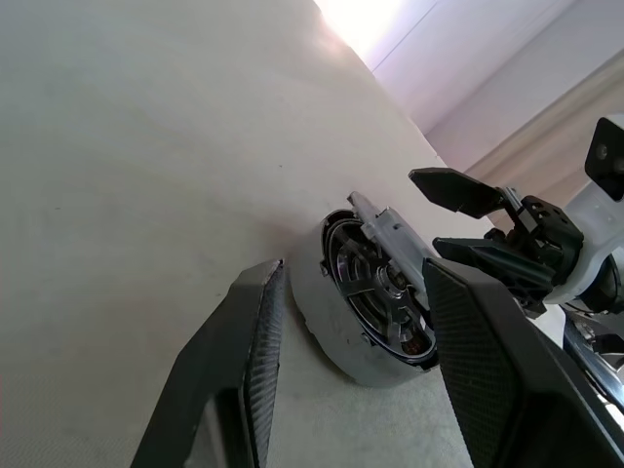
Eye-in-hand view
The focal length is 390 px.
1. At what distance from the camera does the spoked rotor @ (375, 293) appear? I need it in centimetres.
Looks like 18.0 centimetres.
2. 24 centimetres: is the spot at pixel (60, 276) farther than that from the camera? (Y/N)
N
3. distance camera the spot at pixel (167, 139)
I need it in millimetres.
The spot at pixel (167, 139) sits about 199 millimetres away.
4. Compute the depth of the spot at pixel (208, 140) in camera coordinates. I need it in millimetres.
I'd say 223 millimetres.
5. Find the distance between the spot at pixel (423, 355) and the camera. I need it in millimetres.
171 millimetres from the camera.
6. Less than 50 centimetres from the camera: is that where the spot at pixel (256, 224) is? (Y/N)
Y
